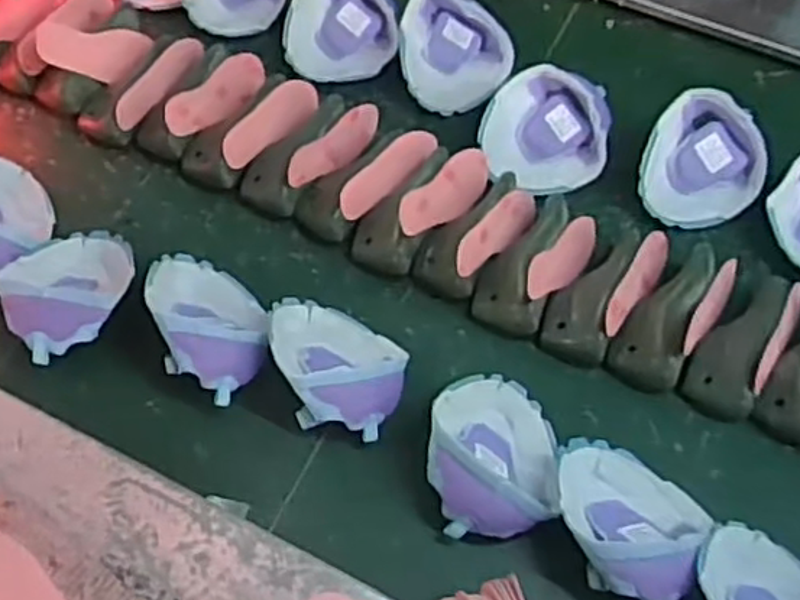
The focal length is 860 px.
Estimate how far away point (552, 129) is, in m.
0.881
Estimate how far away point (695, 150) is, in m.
0.849
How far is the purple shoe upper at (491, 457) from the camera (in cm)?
74.1
